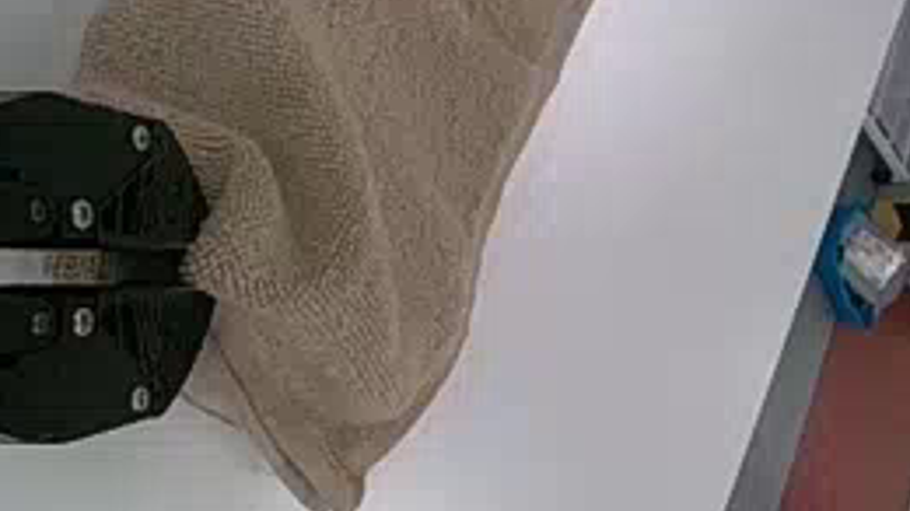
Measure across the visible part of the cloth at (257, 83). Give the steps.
Real size ≈ 15.5 cm
Edges: (96, 17), (501, 184)
Size in pixels = sqrt((501 - 96)^2 + (184 - 17)^2) = 438 px
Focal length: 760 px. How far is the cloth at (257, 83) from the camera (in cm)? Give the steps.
Depth = focal length * real size / size in pixels = 760 * 15.5 / 438 = 26.9 cm
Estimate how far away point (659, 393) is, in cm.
38.2
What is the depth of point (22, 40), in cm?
20.7
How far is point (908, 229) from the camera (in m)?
2.180
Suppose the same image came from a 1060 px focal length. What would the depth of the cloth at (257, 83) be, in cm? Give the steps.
Depth = focal length * real size / size in pixels = 1060 * 15.5 / 438 = 37.5 cm
